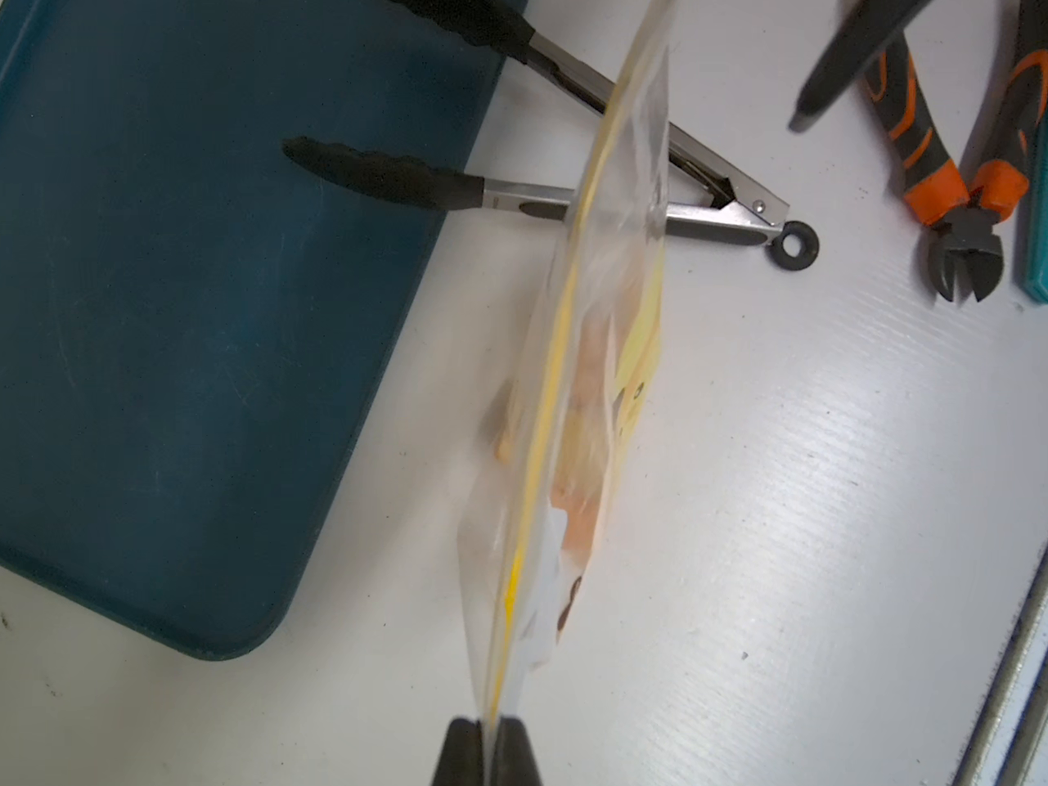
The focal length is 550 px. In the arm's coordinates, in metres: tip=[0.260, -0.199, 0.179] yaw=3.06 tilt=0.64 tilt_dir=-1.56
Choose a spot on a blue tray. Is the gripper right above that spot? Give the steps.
Blue tray: at (116, 348)
Where the gripper would land: (510, 612)
Gap right in the image ≈ -0.200 m
Gap up in the image ≈ 0.122 m
Image right, in the arm's axes = (cos(yaw), sin(yaw)) = (cos(3.06), sin(3.06)) = (-0.997, 0.082)
Image up, in the arm's axes = (-sin(yaw), cos(yaw)) = (-0.082, -0.997)
Move = gap right * image right + gap up * image up = -0.200 * (-0.997, 0.082) + 0.122 * (-0.082, -0.997) = (0.189, -0.138) m
Goal = tip + move = (0.260, -0.199) + (0.189, -0.138) = (0.449, -0.337) m
Length of the move = sqrt(0.189^2 + (-0.138)^2) = 0.234 m
Lined up (within 0.02 m)? 0.234 >= 0.02, so no
